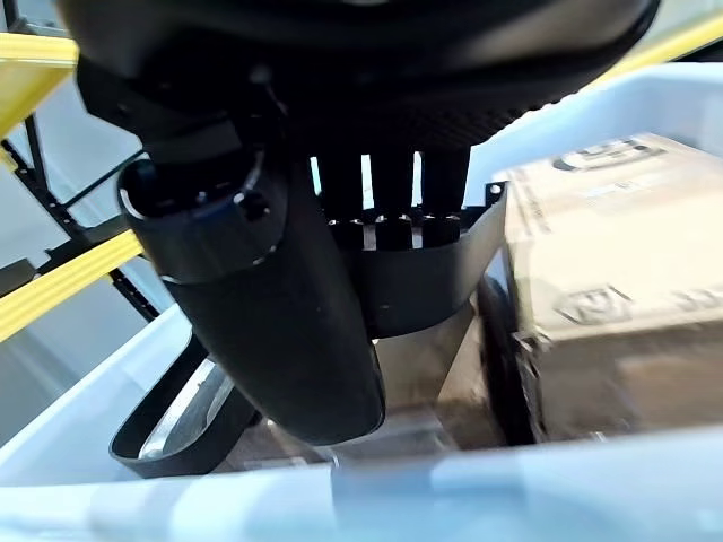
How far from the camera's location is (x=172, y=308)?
37.9cm

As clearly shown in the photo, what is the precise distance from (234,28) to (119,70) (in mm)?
20

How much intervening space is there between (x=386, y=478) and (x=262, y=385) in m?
0.041

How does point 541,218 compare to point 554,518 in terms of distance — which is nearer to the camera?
point 554,518

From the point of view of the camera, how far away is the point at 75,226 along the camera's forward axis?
944 mm

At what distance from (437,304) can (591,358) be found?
0.066 metres

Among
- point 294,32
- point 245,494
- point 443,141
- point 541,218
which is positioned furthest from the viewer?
point 541,218

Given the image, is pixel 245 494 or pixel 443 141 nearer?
pixel 443 141

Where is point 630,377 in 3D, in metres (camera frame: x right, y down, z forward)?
(0.094, 0.034, 0.116)

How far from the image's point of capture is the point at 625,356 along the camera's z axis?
0.114 meters

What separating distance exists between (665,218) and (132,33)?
211 mm

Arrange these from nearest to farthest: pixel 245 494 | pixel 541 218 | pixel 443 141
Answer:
pixel 443 141, pixel 245 494, pixel 541 218

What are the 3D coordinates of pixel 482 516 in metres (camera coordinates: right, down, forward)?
(0.029, 0.055, 0.077)

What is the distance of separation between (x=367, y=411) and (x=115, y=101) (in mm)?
87

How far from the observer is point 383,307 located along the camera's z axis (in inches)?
3.58

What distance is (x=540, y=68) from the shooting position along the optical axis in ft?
0.170

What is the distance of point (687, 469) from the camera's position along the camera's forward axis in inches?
2.81

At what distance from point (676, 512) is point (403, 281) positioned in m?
0.075

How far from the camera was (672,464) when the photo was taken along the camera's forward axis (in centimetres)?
7.3

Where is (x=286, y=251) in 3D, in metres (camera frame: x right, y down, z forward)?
(-0.013, -0.005, 0.063)

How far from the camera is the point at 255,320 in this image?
69 mm

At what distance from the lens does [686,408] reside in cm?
11.5

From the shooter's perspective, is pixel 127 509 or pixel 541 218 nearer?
pixel 127 509
